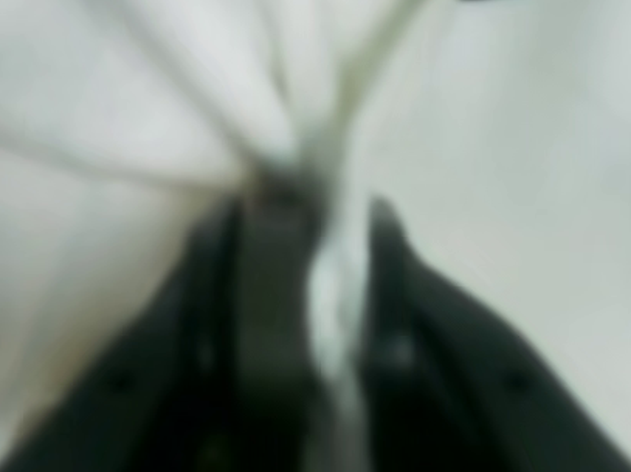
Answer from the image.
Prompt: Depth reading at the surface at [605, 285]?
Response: The surface at [605, 285] is at a depth of 6.2 inches.

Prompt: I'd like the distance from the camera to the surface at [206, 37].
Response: The scene depth at the surface at [206, 37] is 5.0 inches.

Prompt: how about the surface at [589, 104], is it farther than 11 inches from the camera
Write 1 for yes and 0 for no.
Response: 0

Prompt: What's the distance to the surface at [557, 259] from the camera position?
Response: The distance from the camera to the surface at [557, 259] comes out to 6.2 inches.

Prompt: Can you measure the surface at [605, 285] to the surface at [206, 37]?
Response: A straight line from the surface at [605, 285] to the surface at [206, 37] would be 3.3 inches long.

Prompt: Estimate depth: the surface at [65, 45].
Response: The surface at [65, 45] lies at roughly 5.3 inches from the camera.

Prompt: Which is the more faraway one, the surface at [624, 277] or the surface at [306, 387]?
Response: Between the surface at [624, 277] and the surface at [306, 387], the more distant from the lens is the surface at [624, 277].

